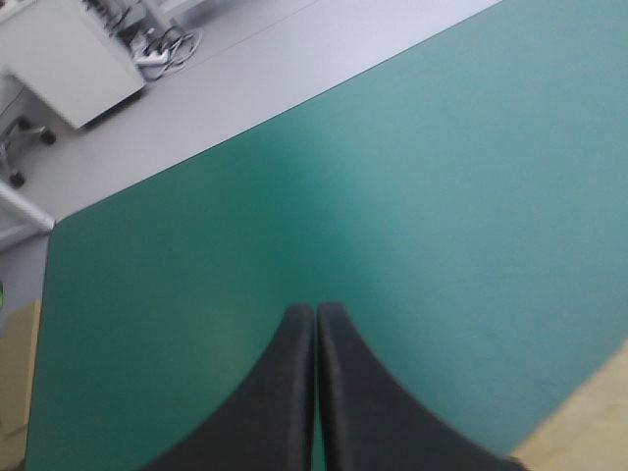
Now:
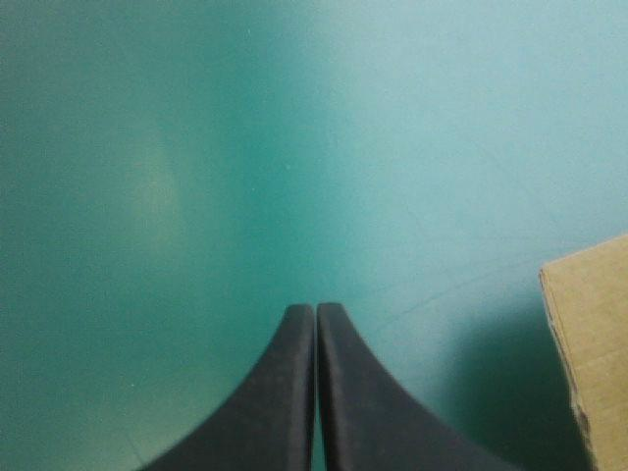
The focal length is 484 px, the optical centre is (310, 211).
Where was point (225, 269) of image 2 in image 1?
[213, 356]
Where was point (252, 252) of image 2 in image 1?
[229, 340]
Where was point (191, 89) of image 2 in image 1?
[183, 245]
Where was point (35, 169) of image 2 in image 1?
[93, 322]
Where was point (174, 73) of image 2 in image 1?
[171, 237]
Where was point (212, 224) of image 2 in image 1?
[203, 328]
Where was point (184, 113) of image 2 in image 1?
[180, 261]
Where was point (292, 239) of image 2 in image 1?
[254, 324]
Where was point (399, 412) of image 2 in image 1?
on the gripper
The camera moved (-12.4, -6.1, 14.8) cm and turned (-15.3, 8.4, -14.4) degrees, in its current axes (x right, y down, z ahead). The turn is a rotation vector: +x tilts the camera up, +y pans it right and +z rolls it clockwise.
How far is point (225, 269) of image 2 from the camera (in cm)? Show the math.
Same point in image 1: (213, 356)
Lens distortion: small
Without the rotation = (213, 356) rotated by (15.3, -8.4, 14.4) degrees = (124, 190)
Parallax in x = 124 − 225 = -101 px
Pixels from centre = 124 − 310 = -186 px
Depth = (focal length × move right − pixels from centre × move ahead) / parallax = (484 × (-12.4) − (-186) × 14.8) / (-101) = (-6001.6 − (-2752.8)) / (-101) = -3248.8 / (-101) = 32.2 cm
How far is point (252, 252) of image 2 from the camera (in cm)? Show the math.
Same point in image 1: (229, 340)
Lens distortion: small
Without the rotation = (229, 340) rotated by (15.3, -8.4, 14.4) degrees = (143, 178)
Parallax in x = 143 − 252 = -109 px
Pixels from centre = 143 − 310 = -167 px
Depth = (focal length × move right − pixels from centre × move ahead) / parallax = (484 × (-12.4) − (-167) × 14.8) / (-109) = (-6001.6 − (-2471.6)) / (-109) = -3530 / (-109) = 32.4 cm
